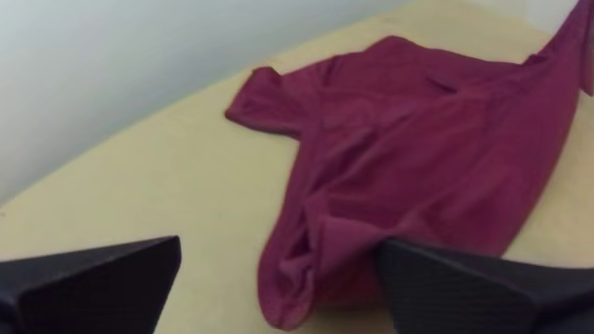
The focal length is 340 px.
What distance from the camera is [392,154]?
392mm

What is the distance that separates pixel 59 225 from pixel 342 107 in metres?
0.446

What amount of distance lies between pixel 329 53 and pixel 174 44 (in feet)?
1.021

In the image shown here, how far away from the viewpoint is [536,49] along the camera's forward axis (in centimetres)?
57.8

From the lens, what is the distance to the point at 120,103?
2.032ft

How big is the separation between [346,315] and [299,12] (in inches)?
27.24

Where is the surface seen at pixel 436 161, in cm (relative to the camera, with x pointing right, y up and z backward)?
(16.4, 0.6, -37.7)

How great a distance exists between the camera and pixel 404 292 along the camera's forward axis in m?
0.090

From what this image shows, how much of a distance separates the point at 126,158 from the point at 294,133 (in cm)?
26.1

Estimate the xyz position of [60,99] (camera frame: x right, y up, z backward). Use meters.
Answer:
(-0.453, 0.129, -0.532)

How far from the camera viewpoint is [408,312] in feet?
0.285

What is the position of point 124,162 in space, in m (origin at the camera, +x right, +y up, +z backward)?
(-0.262, 0.006, -0.473)

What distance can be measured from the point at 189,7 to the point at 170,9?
0.042 meters

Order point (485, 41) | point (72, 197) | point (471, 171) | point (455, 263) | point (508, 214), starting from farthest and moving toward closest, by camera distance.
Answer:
point (485, 41) > point (72, 197) > point (471, 171) > point (508, 214) > point (455, 263)

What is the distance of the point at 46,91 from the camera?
1.658 feet

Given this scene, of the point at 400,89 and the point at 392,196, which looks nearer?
the point at 392,196

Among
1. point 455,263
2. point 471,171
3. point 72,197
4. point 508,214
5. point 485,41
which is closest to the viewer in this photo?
point 455,263

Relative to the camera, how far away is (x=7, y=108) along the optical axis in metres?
0.465

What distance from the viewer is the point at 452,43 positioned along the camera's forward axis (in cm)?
61.4

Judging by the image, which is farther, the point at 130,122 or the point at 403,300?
the point at 130,122

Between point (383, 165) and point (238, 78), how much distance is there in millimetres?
340

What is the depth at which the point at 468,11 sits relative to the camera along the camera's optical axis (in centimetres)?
74.0

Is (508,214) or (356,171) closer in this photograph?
(508,214)
